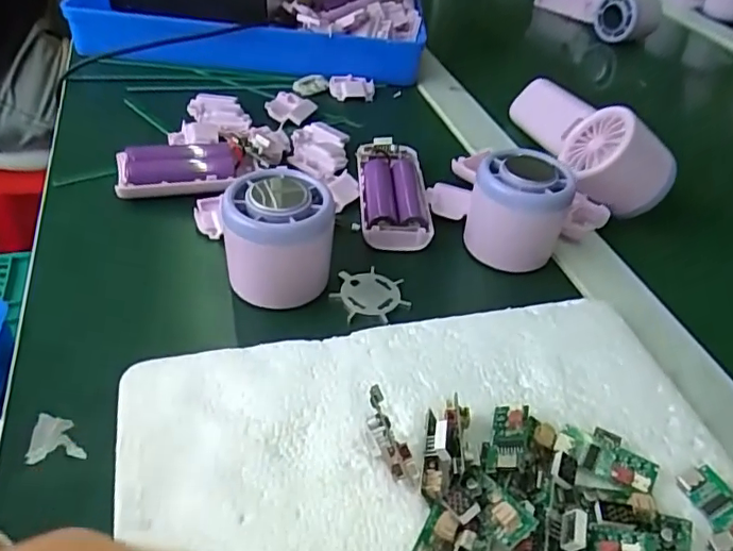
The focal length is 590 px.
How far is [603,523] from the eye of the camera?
0.211 m

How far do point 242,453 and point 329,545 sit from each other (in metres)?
0.051

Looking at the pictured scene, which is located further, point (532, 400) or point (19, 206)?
point (19, 206)

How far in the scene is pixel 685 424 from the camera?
0.264m

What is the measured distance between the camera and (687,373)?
0.989 ft

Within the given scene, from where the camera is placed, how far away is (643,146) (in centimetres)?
36.1

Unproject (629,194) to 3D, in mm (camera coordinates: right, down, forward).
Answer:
(167, -52, 376)

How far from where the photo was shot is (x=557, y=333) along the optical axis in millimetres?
300

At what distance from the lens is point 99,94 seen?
0.479 m

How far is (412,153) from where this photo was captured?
0.420 meters

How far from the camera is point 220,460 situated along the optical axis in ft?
0.764

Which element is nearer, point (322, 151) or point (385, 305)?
point (385, 305)

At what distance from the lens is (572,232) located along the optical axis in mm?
364

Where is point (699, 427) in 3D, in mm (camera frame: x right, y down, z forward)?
(149, 68, 265)

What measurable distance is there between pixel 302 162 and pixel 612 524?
0.950 ft

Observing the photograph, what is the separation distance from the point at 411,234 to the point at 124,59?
0.320 m

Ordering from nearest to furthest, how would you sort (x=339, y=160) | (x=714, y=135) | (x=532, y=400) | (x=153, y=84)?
(x=532, y=400)
(x=339, y=160)
(x=153, y=84)
(x=714, y=135)

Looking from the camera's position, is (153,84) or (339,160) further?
(153,84)

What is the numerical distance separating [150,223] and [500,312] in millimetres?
218

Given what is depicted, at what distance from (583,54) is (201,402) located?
2.132 ft

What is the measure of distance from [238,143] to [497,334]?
0.719ft

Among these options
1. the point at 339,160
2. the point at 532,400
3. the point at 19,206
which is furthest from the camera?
the point at 19,206

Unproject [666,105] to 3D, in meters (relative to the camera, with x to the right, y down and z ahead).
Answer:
(0.486, -0.274, 0.957)
